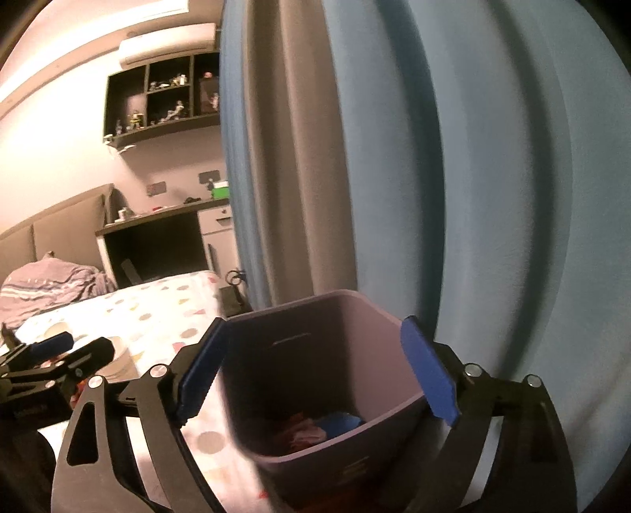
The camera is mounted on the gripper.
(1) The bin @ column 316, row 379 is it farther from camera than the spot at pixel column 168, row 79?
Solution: No.
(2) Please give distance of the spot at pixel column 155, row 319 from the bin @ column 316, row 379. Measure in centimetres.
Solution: 34.4 centimetres.
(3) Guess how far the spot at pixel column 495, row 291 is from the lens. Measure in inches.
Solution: 6.0 inches.
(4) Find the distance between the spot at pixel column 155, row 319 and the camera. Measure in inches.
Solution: 16.3 inches.
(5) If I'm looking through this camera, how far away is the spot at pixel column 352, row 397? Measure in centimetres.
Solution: 44.7 centimetres.
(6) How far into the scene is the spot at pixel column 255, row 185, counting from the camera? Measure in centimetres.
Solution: 46.2 centimetres.
